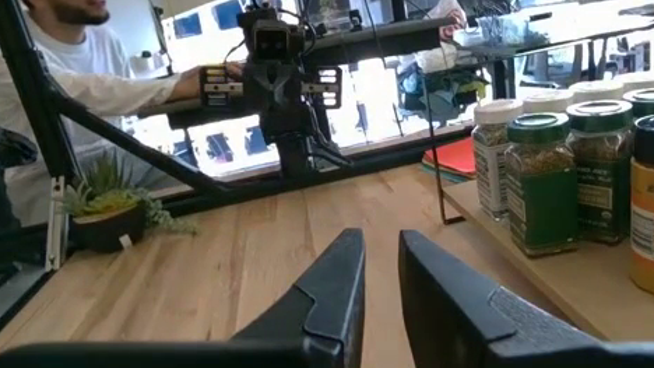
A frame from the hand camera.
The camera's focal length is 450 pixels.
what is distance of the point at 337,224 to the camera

about 61.0 cm

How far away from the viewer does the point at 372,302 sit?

about 42.9 cm

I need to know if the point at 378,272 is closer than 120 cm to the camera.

yes

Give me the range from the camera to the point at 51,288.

about 59.4 cm

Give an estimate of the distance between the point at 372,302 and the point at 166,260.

about 31.0 cm

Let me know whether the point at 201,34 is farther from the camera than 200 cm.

yes

